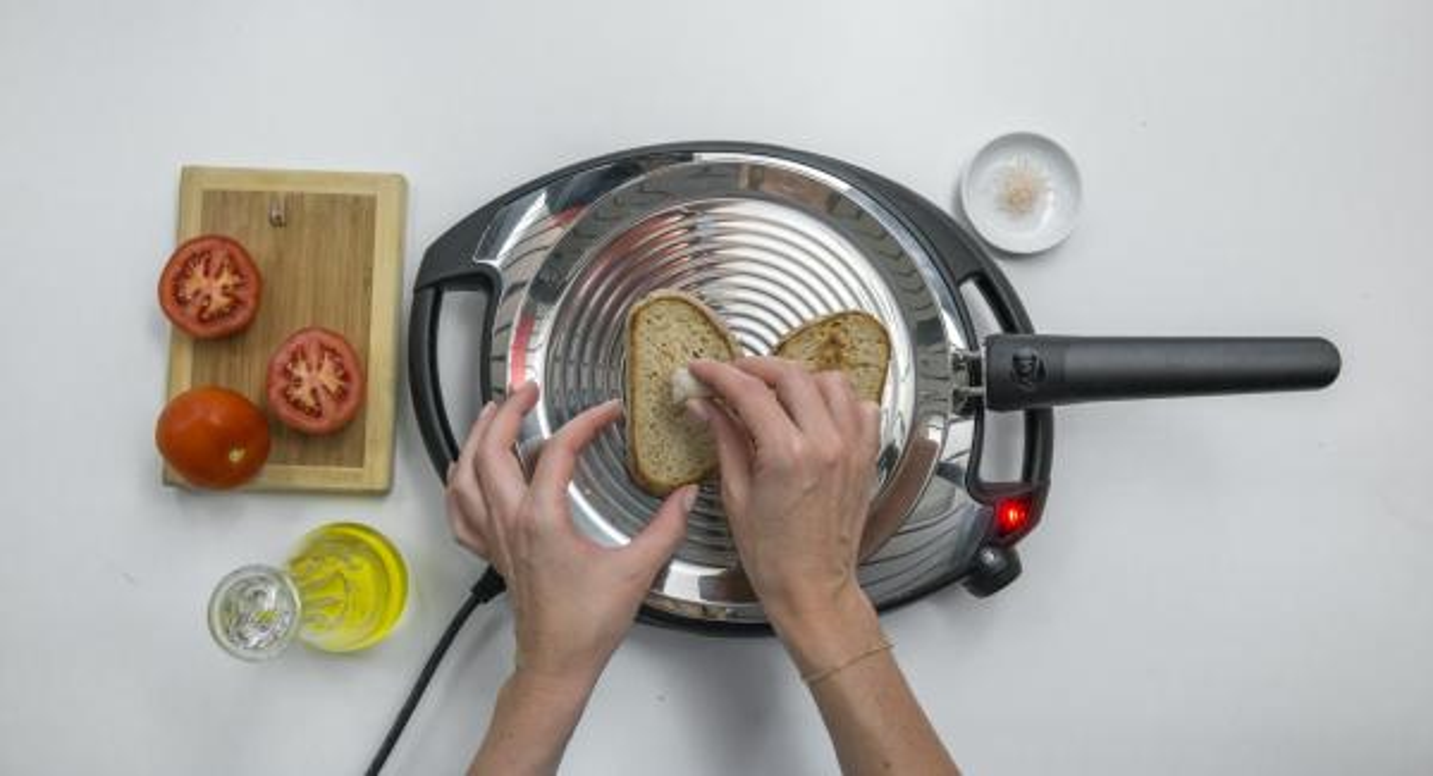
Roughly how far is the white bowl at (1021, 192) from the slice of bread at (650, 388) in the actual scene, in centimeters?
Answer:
Approximately 27.7 cm.
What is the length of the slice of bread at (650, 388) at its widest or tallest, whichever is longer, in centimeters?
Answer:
Approximately 11.3 cm.
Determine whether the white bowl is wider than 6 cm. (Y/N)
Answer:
Y.
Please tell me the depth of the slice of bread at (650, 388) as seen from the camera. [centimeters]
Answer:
Approximately 66.6 cm.
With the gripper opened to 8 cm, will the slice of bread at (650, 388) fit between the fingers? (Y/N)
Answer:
Y.
